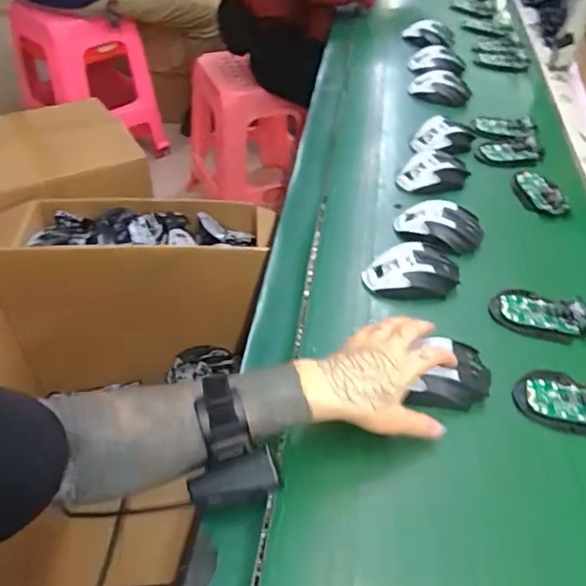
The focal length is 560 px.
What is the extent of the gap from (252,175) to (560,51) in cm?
130.3

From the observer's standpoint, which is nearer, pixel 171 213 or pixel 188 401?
pixel 188 401

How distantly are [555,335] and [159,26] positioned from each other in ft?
6.06

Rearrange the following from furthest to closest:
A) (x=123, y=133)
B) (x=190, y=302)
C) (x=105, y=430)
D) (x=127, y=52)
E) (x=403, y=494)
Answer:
(x=127, y=52)
(x=123, y=133)
(x=190, y=302)
(x=403, y=494)
(x=105, y=430)

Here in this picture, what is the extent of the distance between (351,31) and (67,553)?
3.821 ft

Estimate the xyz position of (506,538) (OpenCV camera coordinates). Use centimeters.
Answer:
(26.3, 30.1, 65.0)

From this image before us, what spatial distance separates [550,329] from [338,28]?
903 millimetres

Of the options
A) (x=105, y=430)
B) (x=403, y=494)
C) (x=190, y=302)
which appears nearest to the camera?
(x=105, y=430)

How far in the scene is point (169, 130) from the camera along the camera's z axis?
2456mm

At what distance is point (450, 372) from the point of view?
549 millimetres

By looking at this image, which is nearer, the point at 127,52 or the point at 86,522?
the point at 86,522

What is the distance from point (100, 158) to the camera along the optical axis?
1.48 metres

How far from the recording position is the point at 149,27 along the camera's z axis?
2024 millimetres

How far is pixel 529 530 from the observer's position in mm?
642

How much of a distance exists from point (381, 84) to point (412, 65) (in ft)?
0.32

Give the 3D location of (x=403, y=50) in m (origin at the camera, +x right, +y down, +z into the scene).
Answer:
(0.242, -0.523, 1.257)

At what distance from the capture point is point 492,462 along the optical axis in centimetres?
67.6

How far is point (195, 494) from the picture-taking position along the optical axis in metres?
0.42

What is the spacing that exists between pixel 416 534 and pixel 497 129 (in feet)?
2.28

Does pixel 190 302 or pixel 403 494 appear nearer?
pixel 403 494

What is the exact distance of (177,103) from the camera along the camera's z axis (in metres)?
2.33

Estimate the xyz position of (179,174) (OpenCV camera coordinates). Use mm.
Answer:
(-458, -474, 2358)

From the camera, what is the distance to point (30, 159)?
1461mm
